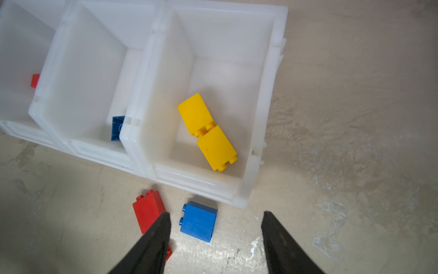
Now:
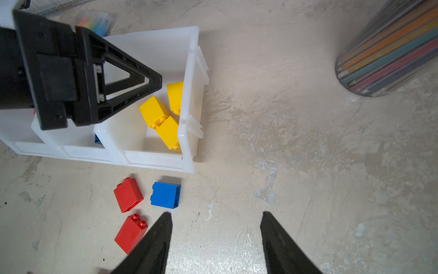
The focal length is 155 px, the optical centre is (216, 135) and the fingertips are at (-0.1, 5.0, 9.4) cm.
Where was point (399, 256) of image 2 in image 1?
out of view
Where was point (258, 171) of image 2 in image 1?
[321, 213]
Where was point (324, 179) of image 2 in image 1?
[408, 240]
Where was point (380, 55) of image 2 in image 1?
out of view
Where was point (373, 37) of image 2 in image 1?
out of view
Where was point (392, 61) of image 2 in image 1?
out of view
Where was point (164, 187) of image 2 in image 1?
[199, 212]
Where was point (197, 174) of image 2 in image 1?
[246, 207]
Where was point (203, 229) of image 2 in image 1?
[242, 271]
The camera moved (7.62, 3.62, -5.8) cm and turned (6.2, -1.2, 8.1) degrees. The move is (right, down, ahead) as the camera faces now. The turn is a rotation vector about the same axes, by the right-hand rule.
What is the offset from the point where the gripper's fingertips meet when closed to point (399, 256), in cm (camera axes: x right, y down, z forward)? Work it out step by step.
Same point in image 1: out of view, so can't triangulate
Depth by eye ≈ 17.5 cm
Right of the camera ≈ 20.8 cm
Down from the camera ≈ 12.9 cm
From the fingertips = (right, down, depth) - fingertips = (20.8, 12.9, 17.5) - (-0.1, 5.0, 9.4) = (20.9, 7.9, 8.1) cm
Would the fingertips close on that exact spot? no
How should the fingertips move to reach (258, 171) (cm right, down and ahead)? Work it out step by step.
Same point in image 1: (321, 213)
Lens distortion: small
Without the rotation = (321, 213) rotated by (-6.2, 1.2, -8.1) degrees = (344, 219)
Disparity in x = 344 - 258 = 86 px
Pixels from centre = 344 - 216 = 128 px
Depth = (focal length × move right - pixels from centre × move ahead) / disparity = (155 × 7.62 - 128 × (-5.8)) / 86 = (1181.1 - (-742.4)) / 86 = 1923.5 / 86 = 22.4 cm
Right of the camera ≈ 6.1 cm
Down from the camera ≈ 4.9 cm
From the fingertips = (right, down, depth) - fingertips = (6.1, 4.9, 22.4) - (-0.1, 5.0, 9.4) = (6.2, -0.1, 13.0) cm
Would the fingertips close on that exact spot? no
